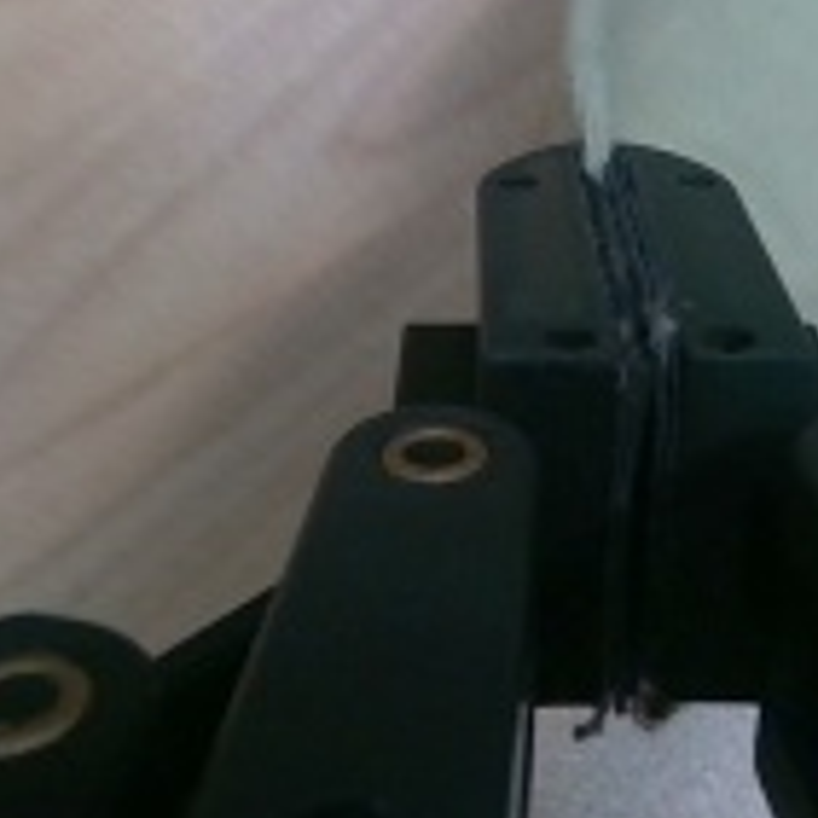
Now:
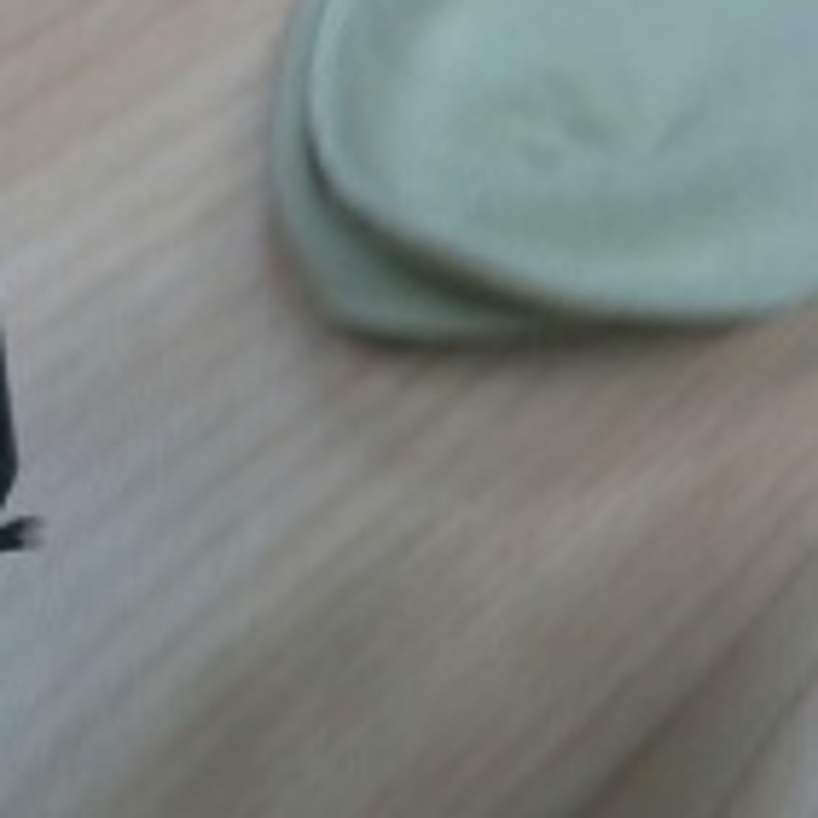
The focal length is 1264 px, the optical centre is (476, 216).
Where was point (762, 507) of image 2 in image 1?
[104, 77]
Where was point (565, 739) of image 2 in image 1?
out of view
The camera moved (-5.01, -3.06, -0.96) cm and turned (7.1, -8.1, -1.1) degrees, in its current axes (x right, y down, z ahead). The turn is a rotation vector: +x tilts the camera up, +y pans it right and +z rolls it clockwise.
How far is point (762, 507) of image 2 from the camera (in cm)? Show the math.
Match in image 1: (104, 77)
Lens distortion: small
Without the rotation = (104, 77) rotated by (-7.1, 8.1, 1.1) degrees = (295, 231)
Disparity in x = 295 - 762 = -467 px
Pixels from centre = 295 - 476 = -181 px
Depth = (focal length * move right - pixels from centre * move ahead) / disparity = (1264 * (-5.01) - (-181) * (-0.96)) / (-467) = (-6332.64 - 173.76) / (-467) = -6506.4 / (-467) = 13.9 cm
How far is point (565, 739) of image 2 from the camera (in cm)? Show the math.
Match in image 1: out of view, so can't triangulate
Depth ~ 12.5 cm
